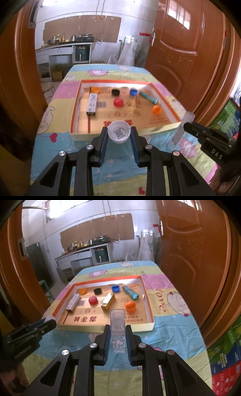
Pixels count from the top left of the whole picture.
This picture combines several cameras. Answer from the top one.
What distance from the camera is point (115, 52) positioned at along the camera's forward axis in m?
1.83

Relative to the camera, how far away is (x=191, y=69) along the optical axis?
0.47m

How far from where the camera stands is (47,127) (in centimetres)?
17.7

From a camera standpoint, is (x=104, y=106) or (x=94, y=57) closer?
(x=104, y=106)

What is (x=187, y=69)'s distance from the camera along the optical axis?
50.9 cm

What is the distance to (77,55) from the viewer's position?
1.40 metres

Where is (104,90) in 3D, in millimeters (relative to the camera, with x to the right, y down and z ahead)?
(-57, -54, 334)

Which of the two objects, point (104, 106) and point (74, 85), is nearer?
point (104, 106)

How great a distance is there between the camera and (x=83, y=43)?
1.17 meters

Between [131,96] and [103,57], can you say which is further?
[103,57]

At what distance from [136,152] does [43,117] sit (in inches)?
10.11

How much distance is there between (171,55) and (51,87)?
138.5 cm

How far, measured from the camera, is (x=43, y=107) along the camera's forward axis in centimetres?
20.7

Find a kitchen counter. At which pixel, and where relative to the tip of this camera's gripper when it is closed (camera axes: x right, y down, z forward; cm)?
(63,45), offset (-93.9, -103.8, 95.7)

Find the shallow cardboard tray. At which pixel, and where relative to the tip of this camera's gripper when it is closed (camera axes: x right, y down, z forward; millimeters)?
(72, 120), offset (-104, -1, 52)

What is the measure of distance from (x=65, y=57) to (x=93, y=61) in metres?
0.63

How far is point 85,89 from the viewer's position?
1.059 ft

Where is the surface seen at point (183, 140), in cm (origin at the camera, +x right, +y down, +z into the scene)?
(19.5, 10.6, 21.8)

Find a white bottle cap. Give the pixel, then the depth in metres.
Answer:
(119, 131), 0.117 metres

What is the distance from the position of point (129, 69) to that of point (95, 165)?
59.7 cm
